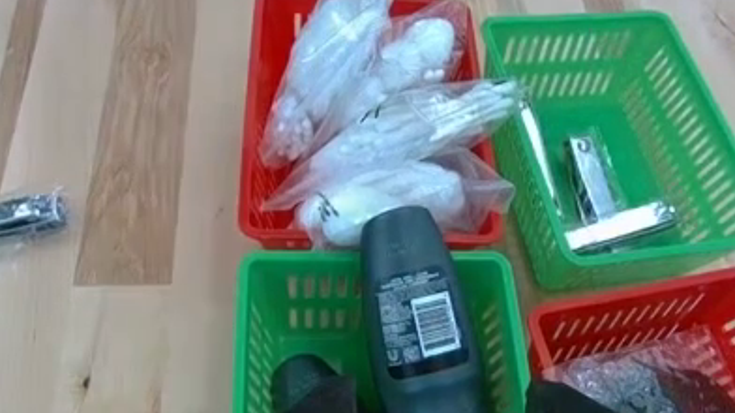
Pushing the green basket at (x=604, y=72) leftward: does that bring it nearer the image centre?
yes
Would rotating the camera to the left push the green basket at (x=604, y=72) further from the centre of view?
yes
